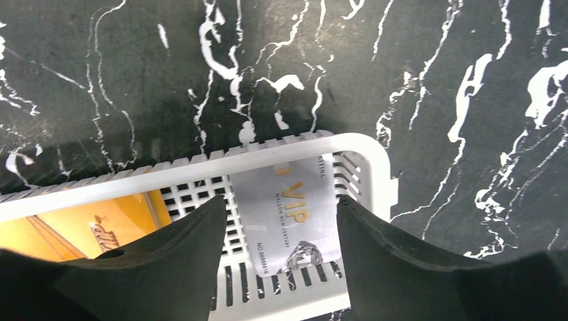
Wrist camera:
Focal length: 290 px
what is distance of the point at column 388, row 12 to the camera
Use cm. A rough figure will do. roughly 14 centimeters
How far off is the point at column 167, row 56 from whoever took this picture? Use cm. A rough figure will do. roughly 14 centimeters
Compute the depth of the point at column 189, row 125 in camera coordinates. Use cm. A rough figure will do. roughly 15 centimeters
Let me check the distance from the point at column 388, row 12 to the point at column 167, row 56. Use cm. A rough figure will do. roughly 11 centimeters
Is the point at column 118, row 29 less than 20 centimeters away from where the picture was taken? yes
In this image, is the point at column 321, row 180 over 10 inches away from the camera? no
